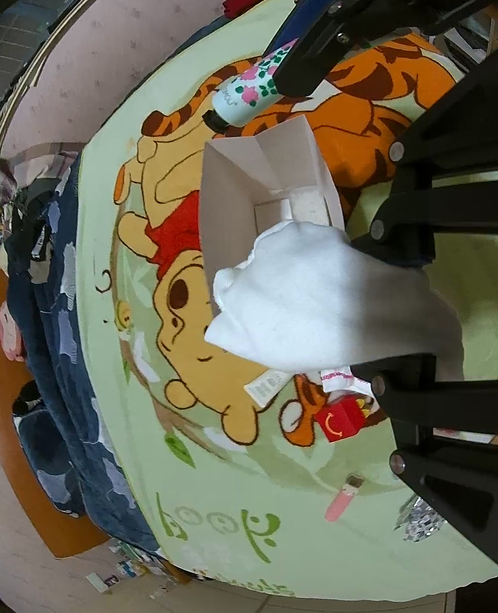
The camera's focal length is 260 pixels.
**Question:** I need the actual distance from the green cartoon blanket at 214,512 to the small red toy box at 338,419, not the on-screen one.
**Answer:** 41 centimetres

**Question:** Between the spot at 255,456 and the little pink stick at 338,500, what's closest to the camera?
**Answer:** the little pink stick at 338,500

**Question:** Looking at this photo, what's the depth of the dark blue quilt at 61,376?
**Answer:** 81 centimetres

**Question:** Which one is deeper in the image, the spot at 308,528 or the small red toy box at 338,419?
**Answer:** the spot at 308,528

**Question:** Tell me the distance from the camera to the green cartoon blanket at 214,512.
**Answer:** 46 centimetres

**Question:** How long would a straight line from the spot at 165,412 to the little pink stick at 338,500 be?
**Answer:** 38 centimetres

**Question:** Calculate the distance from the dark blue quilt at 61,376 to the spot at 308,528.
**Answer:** 98 centimetres

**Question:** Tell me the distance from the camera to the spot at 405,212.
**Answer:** 6 centimetres

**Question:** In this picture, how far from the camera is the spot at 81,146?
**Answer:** 106 centimetres

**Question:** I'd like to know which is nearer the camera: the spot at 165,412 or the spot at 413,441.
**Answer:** the spot at 413,441

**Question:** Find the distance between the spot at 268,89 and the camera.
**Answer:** 9 centimetres

